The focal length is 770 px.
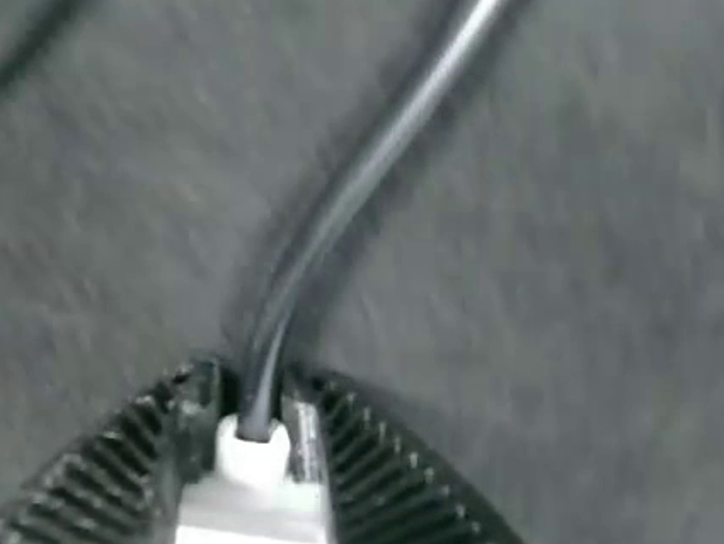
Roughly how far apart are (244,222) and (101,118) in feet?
0.081

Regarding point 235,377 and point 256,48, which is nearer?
point 256,48

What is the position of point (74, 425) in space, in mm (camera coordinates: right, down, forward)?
(-51, 27, 132)

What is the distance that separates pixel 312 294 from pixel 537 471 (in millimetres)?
50

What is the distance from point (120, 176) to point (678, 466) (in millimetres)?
100

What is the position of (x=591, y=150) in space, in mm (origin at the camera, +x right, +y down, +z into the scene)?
(30, -16, 106)

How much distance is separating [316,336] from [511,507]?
4.8cm

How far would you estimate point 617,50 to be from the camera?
0.326 feet

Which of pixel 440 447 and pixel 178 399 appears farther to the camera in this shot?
pixel 440 447

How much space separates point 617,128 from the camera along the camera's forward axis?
104 mm

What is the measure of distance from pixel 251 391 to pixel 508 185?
48 mm

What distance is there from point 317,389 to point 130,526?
0.128 feet

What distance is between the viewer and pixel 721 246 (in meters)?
0.112

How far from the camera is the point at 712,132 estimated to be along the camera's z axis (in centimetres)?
10.4

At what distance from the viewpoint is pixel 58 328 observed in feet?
0.400

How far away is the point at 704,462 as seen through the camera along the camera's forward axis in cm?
13.2

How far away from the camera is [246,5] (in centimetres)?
9.7

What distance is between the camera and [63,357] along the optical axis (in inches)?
4.92

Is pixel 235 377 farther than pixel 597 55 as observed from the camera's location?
Yes

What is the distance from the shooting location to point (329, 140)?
0.347 ft

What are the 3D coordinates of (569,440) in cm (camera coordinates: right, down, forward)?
(3.4, 2.8, 13.0)
